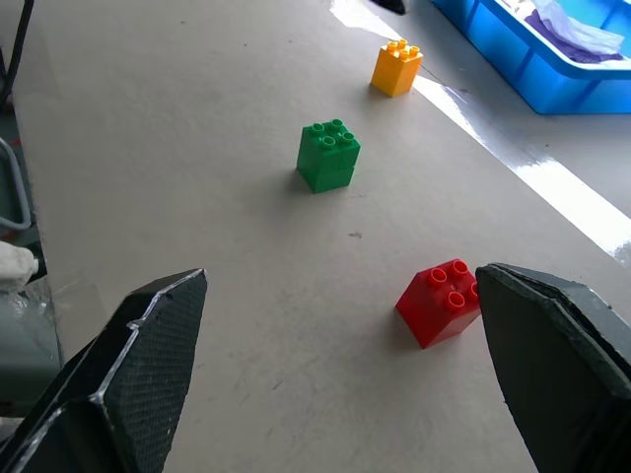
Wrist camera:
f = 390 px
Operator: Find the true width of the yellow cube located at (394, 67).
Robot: 0.041 meters
